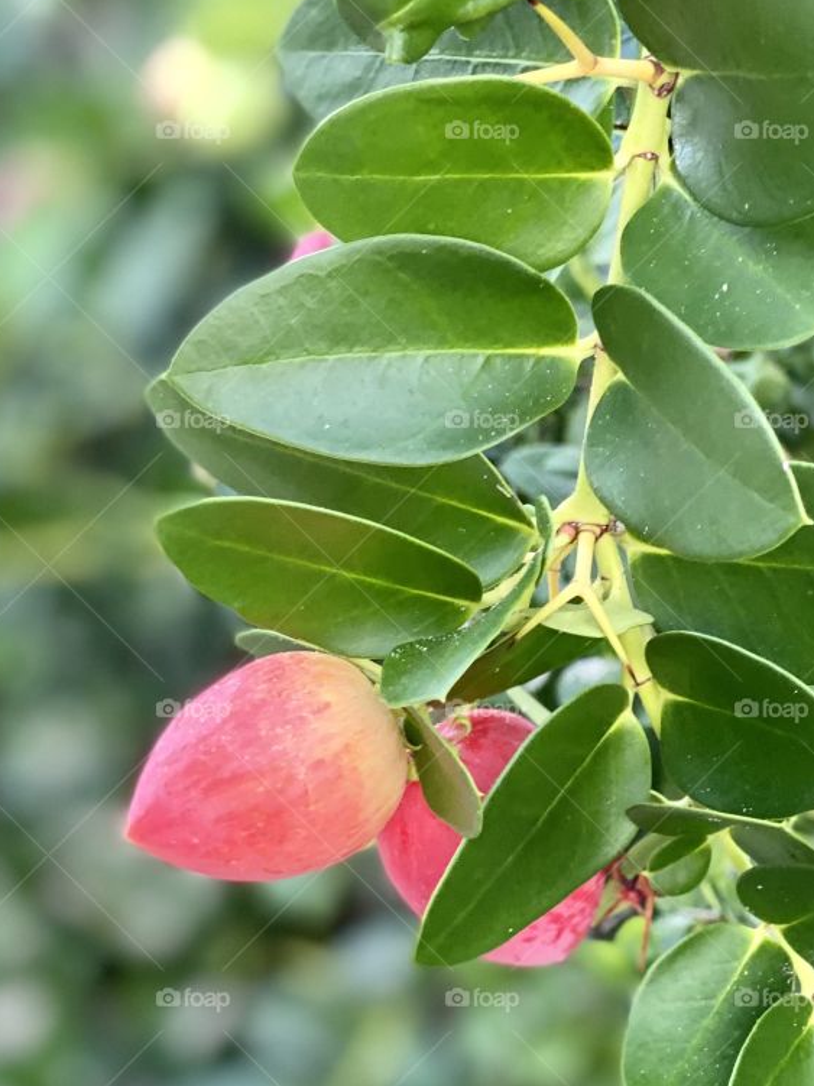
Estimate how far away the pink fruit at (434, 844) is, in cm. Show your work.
Opposite edges: (445, 719), (563, 962)
True size ≈ 4.2 cm
Size in the image = sqrt((563 - 445)^2 + (962 - 719)^2) = 270 px
Focal length ≈ 1790 px
Depth = focal length * true size / size in the image = 1790 * 4.2 / 270 = 27.8 cm
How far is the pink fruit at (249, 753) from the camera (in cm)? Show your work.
Opposite edges: (141, 771), (409, 771)
True size ≈ 3.9 cm
Size in the image = 409 - 141 = 268 px
Depth = focal length * true size / size in the image = 1790 * 3.9 / 268 = 26.0 cm
